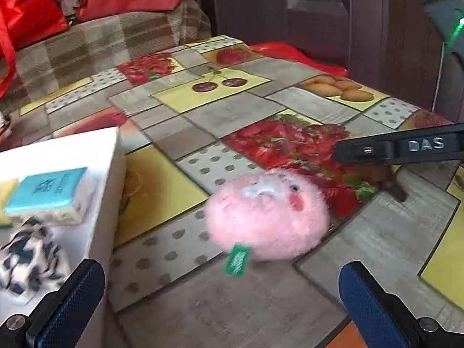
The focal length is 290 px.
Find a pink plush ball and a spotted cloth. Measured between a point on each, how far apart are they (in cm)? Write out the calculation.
Pink plush ball: at (268, 215), depth ≈ 15.0 cm
Spotted cloth: at (27, 256), depth ≈ 13.2 cm
Offset in the image plane ≈ 13.9 cm
Depth offset = 15.0 - 13.2 = 1.8 cm
Distance = √(offset in the image plane² + depth offset²) = √(13.9² + 1.8²) = 14.0 cm
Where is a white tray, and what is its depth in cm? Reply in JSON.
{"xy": [107, 180], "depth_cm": 18.9}
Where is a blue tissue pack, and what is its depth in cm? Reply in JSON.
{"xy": [47, 187], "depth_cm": 19.9}
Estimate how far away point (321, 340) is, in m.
0.127
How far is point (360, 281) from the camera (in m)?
0.088
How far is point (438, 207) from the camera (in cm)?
18.6
